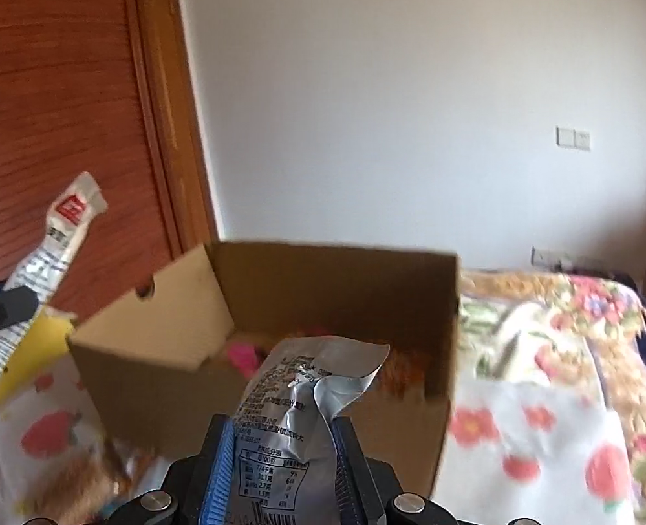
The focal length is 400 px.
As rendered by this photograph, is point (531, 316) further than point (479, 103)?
No

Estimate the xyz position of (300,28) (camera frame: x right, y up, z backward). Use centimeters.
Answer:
(-7.9, 117.7, -174.7)

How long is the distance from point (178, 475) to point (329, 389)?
0.166 ft

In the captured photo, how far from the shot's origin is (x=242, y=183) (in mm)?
2223

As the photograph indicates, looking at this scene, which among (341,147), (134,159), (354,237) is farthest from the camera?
(354,237)

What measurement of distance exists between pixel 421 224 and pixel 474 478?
5.796 ft

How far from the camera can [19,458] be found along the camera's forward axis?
285 mm

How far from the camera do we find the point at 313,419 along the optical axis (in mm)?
105

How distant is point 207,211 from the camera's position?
88.48 inches

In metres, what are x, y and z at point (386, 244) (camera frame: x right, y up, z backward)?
(0.329, 0.100, -2.059)

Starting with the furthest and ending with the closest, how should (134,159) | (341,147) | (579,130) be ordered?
(341,147), (579,130), (134,159)

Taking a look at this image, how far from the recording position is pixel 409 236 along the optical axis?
2006mm

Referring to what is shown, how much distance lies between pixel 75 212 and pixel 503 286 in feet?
3.62

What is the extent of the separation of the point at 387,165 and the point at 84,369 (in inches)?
70.51

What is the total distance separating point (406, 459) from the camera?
210mm

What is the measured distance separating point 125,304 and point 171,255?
0.93 meters

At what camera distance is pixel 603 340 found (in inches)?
32.56

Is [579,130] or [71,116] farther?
[579,130]

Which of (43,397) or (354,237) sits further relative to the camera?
(354,237)

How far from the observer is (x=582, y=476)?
24.7 cm

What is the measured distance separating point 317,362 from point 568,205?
1.94 m

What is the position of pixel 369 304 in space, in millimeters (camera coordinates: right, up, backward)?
(51, -46, -435)

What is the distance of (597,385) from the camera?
68.3 centimetres
